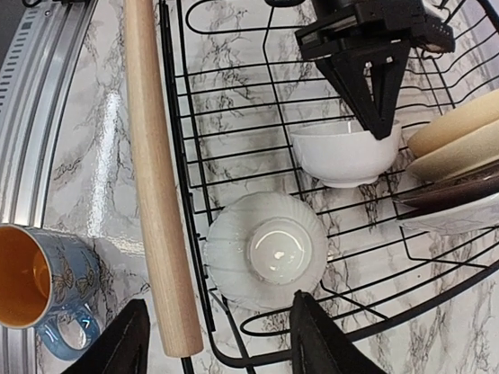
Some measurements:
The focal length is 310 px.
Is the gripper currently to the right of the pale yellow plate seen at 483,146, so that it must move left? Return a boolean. false
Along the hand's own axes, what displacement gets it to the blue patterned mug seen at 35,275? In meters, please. The fingertips will meet the blue patterned mug seen at 35,275 after a gripper-frame move of 0.197 meters left, 0.156 meters down and 0.135 meters forward.
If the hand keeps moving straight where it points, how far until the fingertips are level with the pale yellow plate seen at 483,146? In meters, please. The along-axis distance from the fingertips to the pale yellow plate seen at 483,146 works out to 0.107 meters.
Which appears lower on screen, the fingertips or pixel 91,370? In the photo, pixel 91,370 appears lower than the fingertips.
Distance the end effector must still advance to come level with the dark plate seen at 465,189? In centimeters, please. For the fingertips to be even with the dark plate seen at 465,189, the arm must advance 9.2 centimeters.
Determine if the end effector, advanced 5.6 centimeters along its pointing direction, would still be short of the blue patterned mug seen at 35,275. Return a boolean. true
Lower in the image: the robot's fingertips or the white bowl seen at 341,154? The robot's fingertips are lower in the image.
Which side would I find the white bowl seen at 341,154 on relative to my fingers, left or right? To grasp the white bowl seen at 341,154, the jaws have to slide right.
